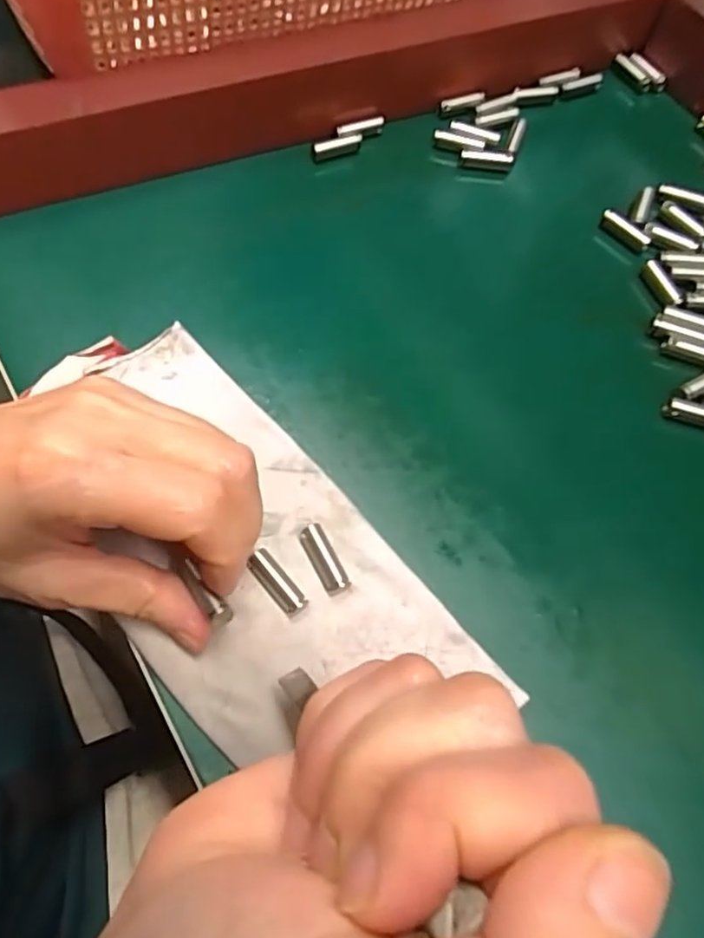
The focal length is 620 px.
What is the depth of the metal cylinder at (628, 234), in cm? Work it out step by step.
Edge pixels: (602, 214), (648, 248)
Real span ≈ 2.6 cm
Span in the image = √((648 − 602)² + (248 − 214)²) = 57 px
Depth = focal length × real span ÷ span in the image = 620 × 2.6 ÷ 57 = 28.3 cm
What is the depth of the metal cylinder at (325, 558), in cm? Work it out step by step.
Edge pixels: (305, 525), (341, 592)
Real span ≈ 2.6 cm
Span in the image = √((341 − 305)² + (592 − 525)²) = 76 px
Depth = focal length × real span ÷ span in the image = 620 × 2.6 ÷ 76 = 21.2 cm
